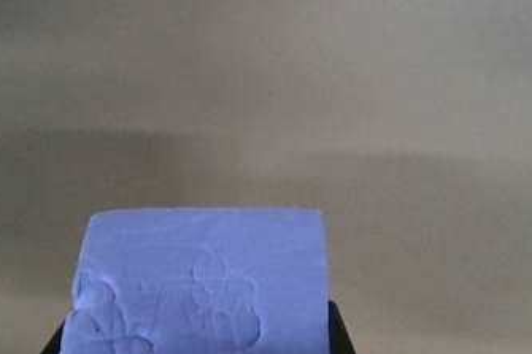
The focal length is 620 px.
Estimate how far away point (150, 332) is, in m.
0.120
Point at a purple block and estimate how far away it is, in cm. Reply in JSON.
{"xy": [196, 330], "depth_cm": 12.0}
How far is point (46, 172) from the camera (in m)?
0.260
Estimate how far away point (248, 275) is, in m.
0.130
